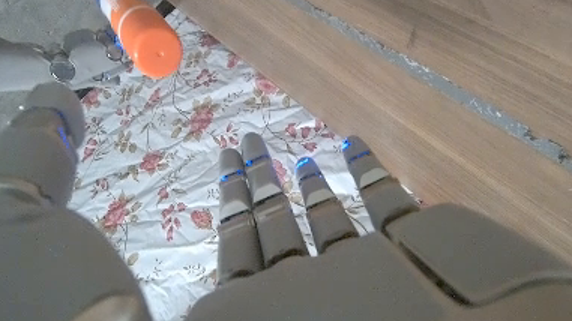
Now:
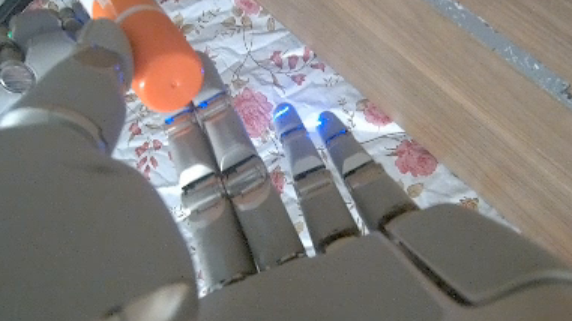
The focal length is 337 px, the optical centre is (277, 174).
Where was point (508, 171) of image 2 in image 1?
[509, 223]
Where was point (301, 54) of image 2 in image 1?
[312, 126]
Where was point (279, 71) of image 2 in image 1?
[293, 140]
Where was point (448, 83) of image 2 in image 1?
[435, 138]
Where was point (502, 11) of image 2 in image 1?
[458, 69]
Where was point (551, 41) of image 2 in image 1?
[502, 90]
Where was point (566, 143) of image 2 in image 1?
[547, 185]
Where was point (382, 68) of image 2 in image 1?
[380, 131]
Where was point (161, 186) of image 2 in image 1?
[182, 246]
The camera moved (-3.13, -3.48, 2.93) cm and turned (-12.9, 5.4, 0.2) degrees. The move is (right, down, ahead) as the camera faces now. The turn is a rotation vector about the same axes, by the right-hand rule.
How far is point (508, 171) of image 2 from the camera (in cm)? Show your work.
Match in image 1: (509, 223)
Lens distortion: small
With the camera's turn undone = (509, 223) rotated by (12.9, -5.4, -0.2) degrees = (464, 145)
Shift in x = 464 - 508 = -44 px
Pixels from centre = 464 - 277 = 187 px
Depth = (focal length * move right - pixels from centre * move ahead) / shift = (337 * (-3.13) - 187 * 2.93) / (-44) = (-1054.81 - 547.91) / (-44) = -1602.72 / (-44) = 36.4 cm
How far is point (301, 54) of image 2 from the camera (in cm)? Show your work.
Match in image 1: (312, 126)
Lens distortion: small, but non-square pixels can throw off triangulation
Estimated depth ≈ 54.7 cm
